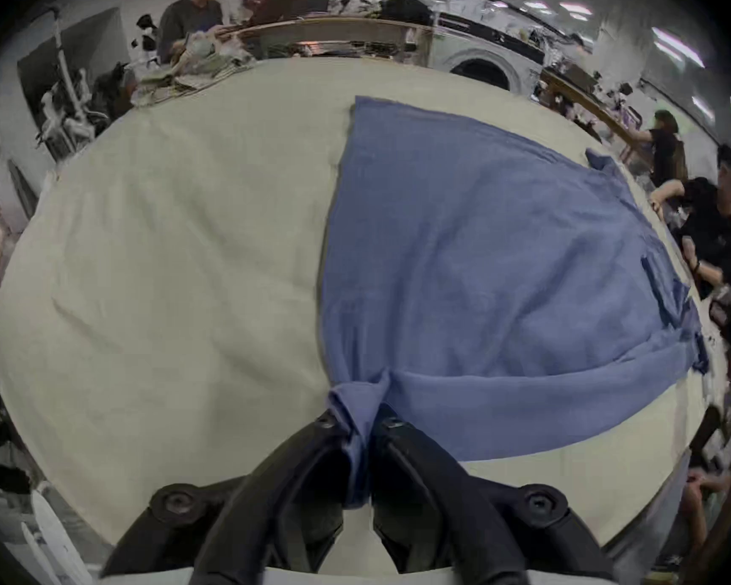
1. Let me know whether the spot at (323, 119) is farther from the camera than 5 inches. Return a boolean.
true
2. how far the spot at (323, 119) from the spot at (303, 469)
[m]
0.303 meters
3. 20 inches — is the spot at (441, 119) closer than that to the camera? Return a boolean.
true
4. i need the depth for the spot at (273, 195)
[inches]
6.5 inches
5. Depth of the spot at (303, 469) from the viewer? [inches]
2.4 inches
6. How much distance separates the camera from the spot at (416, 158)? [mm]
200 millimeters
